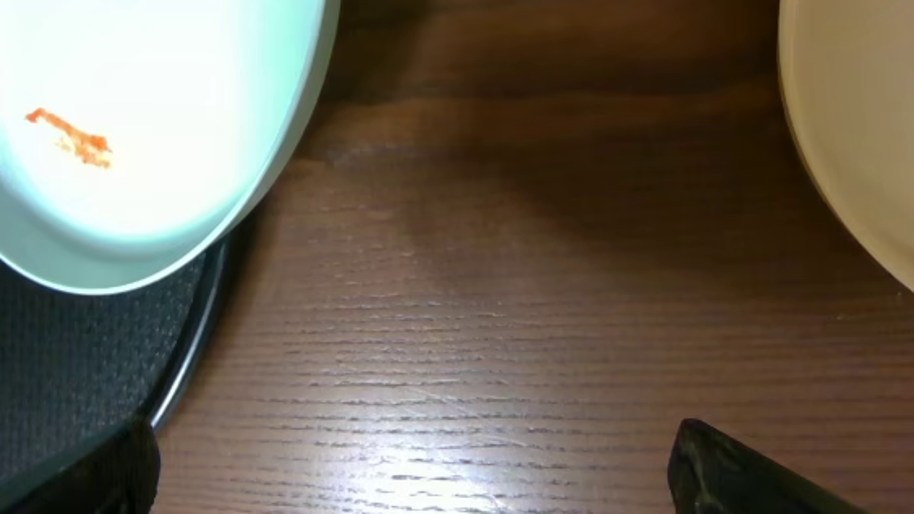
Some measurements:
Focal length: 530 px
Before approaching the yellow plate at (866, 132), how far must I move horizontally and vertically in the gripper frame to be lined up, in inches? right: 5.1 in, up: 1.8 in
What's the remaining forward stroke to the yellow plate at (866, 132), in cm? 7.9 cm
